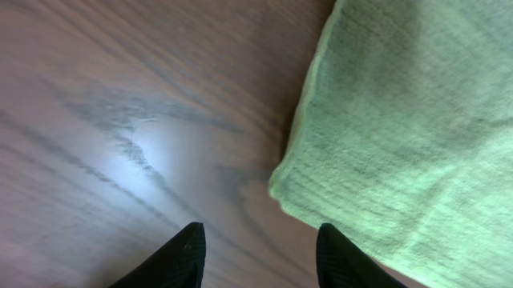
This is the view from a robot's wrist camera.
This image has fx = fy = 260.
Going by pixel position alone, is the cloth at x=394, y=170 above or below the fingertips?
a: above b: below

a

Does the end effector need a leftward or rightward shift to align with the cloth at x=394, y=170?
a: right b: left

a

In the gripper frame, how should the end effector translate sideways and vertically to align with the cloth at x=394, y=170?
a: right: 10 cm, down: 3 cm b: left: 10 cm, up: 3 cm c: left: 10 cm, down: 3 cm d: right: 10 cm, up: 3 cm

a

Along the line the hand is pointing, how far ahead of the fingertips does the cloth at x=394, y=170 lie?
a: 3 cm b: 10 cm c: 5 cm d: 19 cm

b

